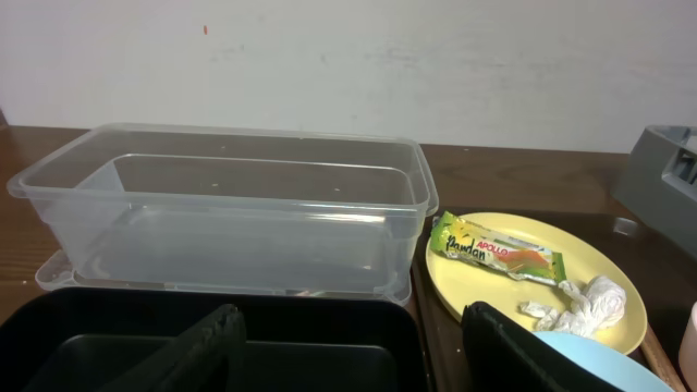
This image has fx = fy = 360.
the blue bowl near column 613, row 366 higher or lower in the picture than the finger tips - lower
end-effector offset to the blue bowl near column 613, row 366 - right 17 cm, down 12 cm and forward 8 cm
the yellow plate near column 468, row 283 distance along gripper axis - 19 cm
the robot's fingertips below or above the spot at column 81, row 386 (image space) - above
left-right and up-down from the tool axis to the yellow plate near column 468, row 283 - right 11 cm and down 15 cm
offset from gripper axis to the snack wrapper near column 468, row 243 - right 12 cm and down 13 cm
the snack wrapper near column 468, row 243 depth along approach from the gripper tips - 23 cm
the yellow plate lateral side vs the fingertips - right
